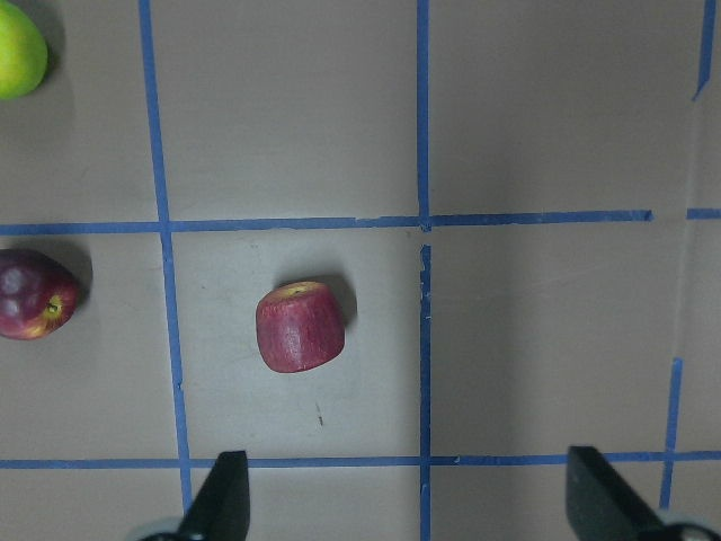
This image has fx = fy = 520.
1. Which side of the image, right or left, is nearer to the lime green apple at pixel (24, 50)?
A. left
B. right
A.
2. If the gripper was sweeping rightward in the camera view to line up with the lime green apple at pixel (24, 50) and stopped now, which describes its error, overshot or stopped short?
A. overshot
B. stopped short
A.
